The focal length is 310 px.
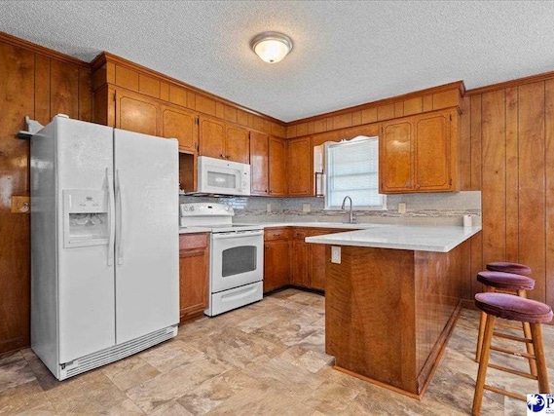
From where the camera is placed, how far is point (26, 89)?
8.22 feet

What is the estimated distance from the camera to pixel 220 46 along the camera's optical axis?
2497 millimetres

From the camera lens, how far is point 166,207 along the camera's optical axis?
252 cm

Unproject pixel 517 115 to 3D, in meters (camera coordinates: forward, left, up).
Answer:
(3.13, -2.47, 0.95)

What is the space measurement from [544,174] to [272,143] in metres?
3.18

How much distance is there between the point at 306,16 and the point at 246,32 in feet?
1.55

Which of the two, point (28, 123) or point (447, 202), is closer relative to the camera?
point (28, 123)

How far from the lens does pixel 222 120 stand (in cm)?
377

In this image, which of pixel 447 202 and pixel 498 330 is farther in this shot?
pixel 447 202

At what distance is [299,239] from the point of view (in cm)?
413

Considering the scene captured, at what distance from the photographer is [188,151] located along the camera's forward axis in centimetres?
335

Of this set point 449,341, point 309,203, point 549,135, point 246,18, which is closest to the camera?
point 246,18

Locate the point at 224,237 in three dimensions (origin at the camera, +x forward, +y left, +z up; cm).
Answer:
(321, 55, -30)

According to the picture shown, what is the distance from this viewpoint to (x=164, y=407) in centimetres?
173

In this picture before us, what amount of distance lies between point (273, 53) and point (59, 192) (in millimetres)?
1819

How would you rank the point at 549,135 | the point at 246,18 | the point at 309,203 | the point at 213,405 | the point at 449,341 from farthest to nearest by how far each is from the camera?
the point at 309,203
the point at 549,135
the point at 449,341
the point at 246,18
the point at 213,405

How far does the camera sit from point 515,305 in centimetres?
157

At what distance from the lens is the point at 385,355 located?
1.88 m

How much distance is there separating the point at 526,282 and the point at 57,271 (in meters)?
3.12

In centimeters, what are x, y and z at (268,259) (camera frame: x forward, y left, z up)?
(387, 11, -65)

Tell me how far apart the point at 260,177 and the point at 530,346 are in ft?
10.9

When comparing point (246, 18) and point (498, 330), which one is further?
point (498, 330)

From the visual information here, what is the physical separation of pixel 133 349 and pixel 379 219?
3090mm
